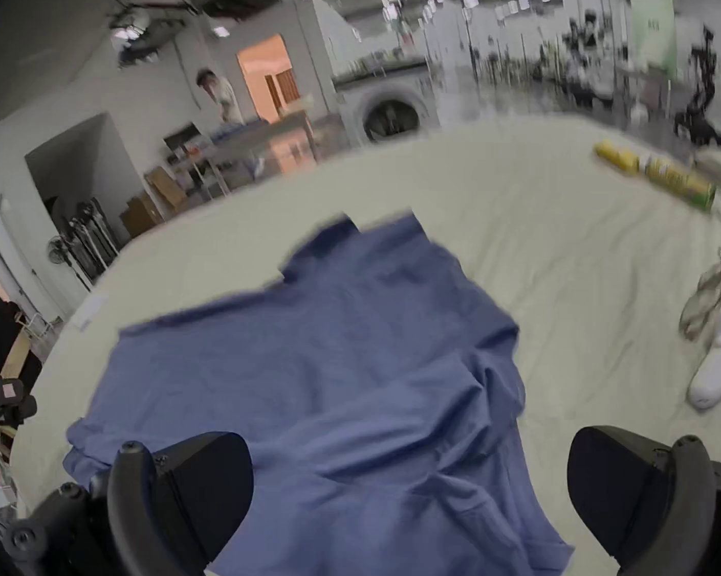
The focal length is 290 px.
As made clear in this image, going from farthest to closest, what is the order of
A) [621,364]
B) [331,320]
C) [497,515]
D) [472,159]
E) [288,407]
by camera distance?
[472,159] > [331,320] > [288,407] > [621,364] > [497,515]

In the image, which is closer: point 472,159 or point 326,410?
point 326,410

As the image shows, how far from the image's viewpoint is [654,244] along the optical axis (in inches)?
9.70

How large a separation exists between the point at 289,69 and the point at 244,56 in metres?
1.21

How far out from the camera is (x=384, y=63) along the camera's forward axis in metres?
1.40

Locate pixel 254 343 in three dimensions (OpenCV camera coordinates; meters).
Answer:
(-0.135, 0.068, 0.351)

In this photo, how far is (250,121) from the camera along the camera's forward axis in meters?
1.64

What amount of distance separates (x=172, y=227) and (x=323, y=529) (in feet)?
3.80

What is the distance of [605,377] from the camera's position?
179 millimetres

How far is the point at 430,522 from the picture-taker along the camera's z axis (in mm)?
158

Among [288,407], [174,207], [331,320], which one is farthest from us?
[174,207]

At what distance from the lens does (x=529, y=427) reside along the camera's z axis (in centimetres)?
18.2

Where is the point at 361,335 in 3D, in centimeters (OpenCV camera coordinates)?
(0.0, 4.9, 30.3)

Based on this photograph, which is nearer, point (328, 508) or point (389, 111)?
point (328, 508)

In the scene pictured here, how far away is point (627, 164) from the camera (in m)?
0.38

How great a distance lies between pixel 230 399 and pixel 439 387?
0.756 ft

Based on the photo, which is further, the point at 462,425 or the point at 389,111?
the point at 389,111

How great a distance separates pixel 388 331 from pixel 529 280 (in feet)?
0.55

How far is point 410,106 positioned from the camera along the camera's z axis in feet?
5.14

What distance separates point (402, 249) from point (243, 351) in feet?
0.79

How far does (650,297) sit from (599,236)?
0.12m

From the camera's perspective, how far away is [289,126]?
5.141 ft

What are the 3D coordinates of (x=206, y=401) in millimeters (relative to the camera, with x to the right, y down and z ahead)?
(-188, 131, 304)
